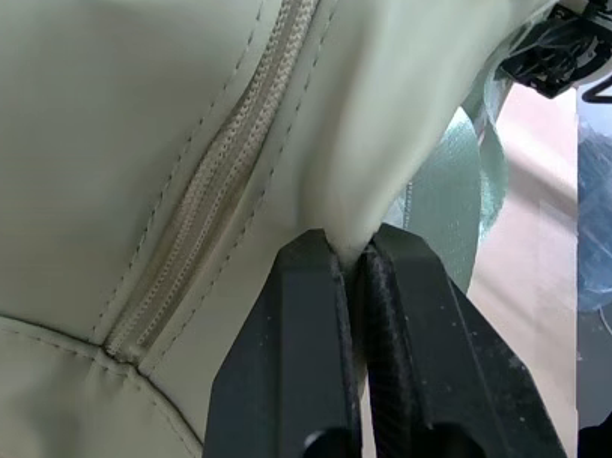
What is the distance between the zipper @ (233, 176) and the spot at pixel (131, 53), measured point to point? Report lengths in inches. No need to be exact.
1 inch
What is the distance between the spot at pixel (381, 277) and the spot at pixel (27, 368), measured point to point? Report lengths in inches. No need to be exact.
3 inches
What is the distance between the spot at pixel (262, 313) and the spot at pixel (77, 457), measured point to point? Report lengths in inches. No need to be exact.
3 inches
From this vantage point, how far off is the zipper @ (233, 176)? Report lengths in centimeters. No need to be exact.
10 centimeters
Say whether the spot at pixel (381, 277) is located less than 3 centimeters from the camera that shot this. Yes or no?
No
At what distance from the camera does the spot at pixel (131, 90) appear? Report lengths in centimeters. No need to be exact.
10 centimeters
